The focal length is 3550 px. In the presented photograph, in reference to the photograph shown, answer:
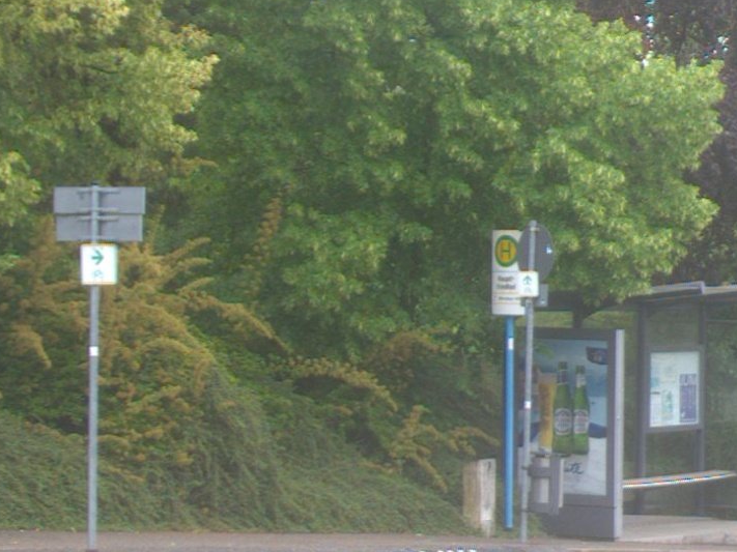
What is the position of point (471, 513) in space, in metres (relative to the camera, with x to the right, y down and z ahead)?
(1.08, 2.49, 37.49)

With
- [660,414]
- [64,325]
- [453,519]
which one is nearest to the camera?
[64,325]

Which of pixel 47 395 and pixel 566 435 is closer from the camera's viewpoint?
pixel 47 395

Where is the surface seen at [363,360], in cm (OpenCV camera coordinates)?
(-5, 89, 3761)

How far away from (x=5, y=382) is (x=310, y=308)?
5.47 metres

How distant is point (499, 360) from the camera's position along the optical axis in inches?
1559

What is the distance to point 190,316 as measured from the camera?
33.6m

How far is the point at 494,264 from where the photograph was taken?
39110 millimetres

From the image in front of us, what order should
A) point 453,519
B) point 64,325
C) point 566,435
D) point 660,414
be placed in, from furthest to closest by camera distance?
point 660,414
point 566,435
point 453,519
point 64,325

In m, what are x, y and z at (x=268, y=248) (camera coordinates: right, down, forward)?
(-1.09, -0.31, 39.22)

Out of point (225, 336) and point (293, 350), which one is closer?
point (225, 336)

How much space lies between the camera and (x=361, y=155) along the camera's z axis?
3765cm

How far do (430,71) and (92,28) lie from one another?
6.80 meters

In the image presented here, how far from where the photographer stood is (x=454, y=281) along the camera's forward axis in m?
39.0

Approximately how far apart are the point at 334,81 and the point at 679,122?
3.72 m

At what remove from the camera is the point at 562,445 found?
1566 inches

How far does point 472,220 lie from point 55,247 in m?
6.62

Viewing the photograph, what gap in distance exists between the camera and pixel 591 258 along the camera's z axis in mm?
37559

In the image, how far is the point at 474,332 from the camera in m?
38.4

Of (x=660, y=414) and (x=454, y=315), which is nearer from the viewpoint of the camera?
(x=454, y=315)

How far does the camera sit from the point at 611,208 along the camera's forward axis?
122 ft

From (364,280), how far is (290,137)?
5.77ft

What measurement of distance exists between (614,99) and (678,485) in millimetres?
6487
